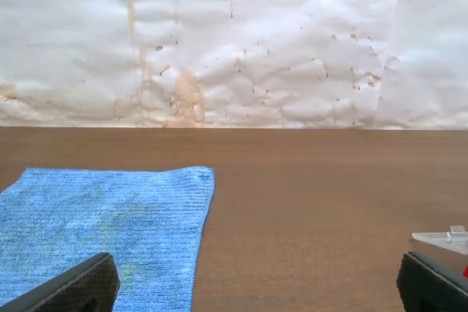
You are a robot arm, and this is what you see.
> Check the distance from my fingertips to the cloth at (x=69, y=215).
Around 35.9 cm, I'd say.
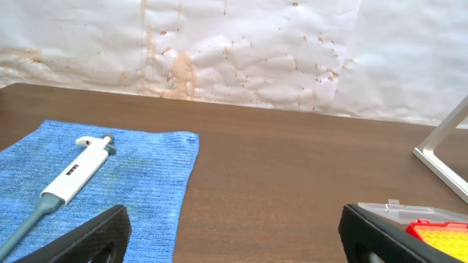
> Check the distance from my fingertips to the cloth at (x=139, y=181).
Around 28.0 cm, I'd say.
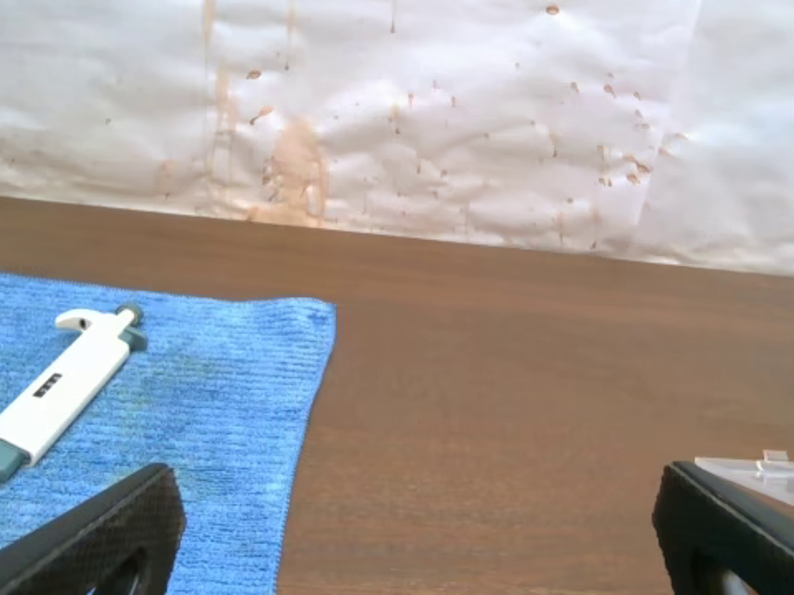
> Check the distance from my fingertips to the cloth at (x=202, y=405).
Around 28.4 cm, I'd say.
